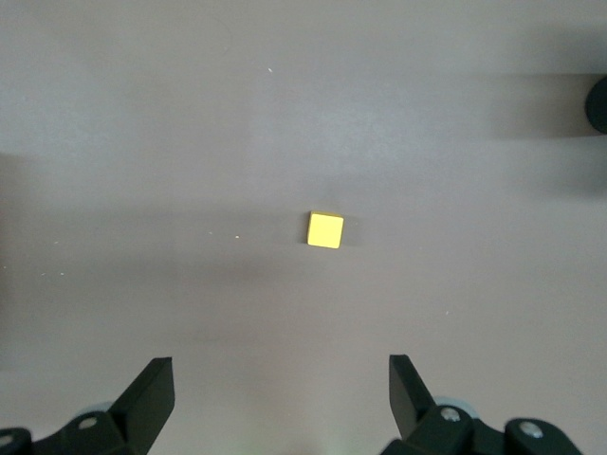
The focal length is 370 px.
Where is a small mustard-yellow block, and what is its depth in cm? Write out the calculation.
Pixel: (325, 227)
Opposite edges: (323, 247), (327, 213)
Size in pixels = √((327 − 323)² + (247 − 213)²) = 34 px
Actual size ≈ 5.4 cm
Depth = focal length × actual size ÷ size in pixels = 370 × 5.4 ÷ 34 = 58.8 cm
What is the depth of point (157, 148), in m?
0.595
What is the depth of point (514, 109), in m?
0.582
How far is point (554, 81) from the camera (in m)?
0.574
